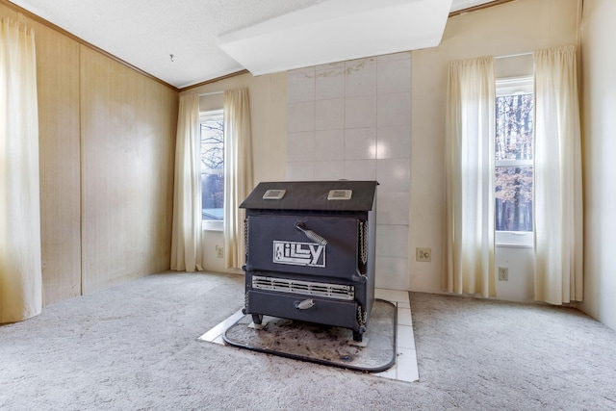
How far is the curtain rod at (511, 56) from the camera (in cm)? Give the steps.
Endpoints: (493, 58), (533, 53)
True size ~ 32.6 cm
Apparent size = sqrt((533 - 493)**2 + (58 - 53)**2) = 40 px
Focal length ~ 270 px
Depth = focal length * true size / apparent size = 270 * 32.6 / 40 = 220.1 cm
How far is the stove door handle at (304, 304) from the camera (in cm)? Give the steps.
Endpoints: (295, 308), (314, 301)
True size ~ 11.0 cm
Apparent size = sqrt((314 - 295)**2 + (308 - 301)**2) = 20 px
Depth = focal length * true size / apparent size = 270 * 11.0 / 20 = 148.5 cm
